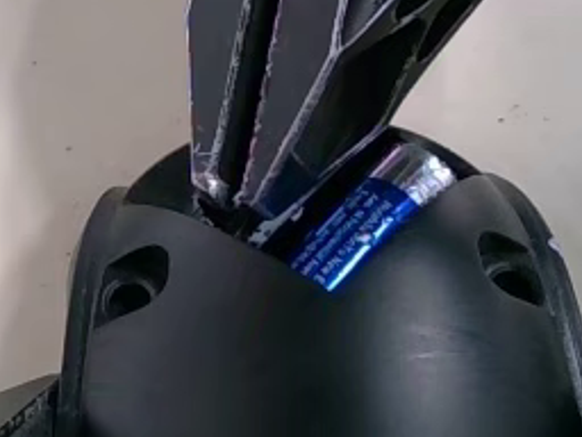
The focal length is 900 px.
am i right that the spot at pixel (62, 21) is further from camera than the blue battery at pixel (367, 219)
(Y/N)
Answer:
Y.
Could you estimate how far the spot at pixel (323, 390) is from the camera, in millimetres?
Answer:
82 mm.
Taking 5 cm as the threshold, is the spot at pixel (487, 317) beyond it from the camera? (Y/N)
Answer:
Y.
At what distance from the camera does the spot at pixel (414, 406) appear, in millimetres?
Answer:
81 mm.
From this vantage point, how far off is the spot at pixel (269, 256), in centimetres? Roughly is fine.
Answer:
9 cm.
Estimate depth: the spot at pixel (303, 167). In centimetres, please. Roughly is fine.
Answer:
9 cm.
